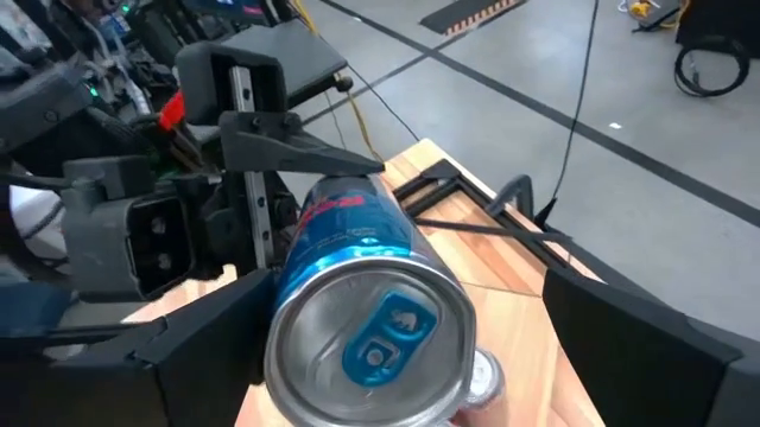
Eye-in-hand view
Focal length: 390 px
How far should the fingers shift up or down, in the wrist frame, to be in line with the can @ (371, 342) in m? Positive means up.
-0.002
Could you work out how far sideways the hand must move to line up with the can @ (371, 342) in m? Count left as positive.
0.012
